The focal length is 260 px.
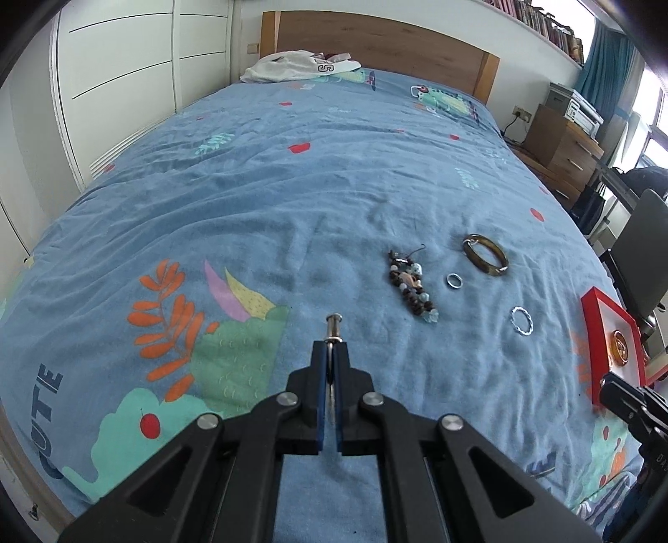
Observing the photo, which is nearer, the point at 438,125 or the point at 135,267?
the point at 135,267

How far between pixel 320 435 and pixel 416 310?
20.0cm

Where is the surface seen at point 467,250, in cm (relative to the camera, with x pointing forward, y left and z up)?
(29.9, -17.8, 4.0)

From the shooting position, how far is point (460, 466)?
0.153ft

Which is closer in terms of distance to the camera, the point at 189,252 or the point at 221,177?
the point at 189,252

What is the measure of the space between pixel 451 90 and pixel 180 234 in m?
1.534

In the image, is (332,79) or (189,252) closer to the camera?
(189,252)

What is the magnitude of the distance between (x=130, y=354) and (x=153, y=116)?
1267mm

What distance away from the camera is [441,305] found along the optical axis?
0.833 ft

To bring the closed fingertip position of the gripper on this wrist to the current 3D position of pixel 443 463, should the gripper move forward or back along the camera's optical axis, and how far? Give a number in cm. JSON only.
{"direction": "back", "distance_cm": 7.6}

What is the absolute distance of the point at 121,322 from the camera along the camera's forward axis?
0.198 meters

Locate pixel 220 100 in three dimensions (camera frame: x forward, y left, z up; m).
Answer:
(0.702, 0.403, 0.661)

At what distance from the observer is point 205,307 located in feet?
0.732

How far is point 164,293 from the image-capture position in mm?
225

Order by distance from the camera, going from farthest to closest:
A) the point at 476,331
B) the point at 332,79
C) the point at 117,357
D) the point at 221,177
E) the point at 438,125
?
1. the point at 332,79
2. the point at 438,125
3. the point at 221,177
4. the point at 476,331
5. the point at 117,357

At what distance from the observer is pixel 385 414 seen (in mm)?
71

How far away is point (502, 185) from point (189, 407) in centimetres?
71.6

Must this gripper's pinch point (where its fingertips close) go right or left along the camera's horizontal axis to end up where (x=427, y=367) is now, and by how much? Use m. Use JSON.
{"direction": "right", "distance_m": 0.088}

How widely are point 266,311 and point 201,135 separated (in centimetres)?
48.7

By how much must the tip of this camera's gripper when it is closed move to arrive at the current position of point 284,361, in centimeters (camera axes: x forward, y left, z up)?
(7.4, 3.9, -3.2)

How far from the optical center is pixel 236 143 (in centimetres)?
42.7

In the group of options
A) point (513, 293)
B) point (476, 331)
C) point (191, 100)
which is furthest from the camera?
point (191, 100)

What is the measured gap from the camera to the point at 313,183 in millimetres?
346

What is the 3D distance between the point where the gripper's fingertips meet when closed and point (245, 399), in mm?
104

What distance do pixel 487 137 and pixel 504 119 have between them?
0.892 m

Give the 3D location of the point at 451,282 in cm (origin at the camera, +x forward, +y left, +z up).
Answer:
(27.3, -13.9, -0.1)

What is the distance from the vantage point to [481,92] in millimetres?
1144
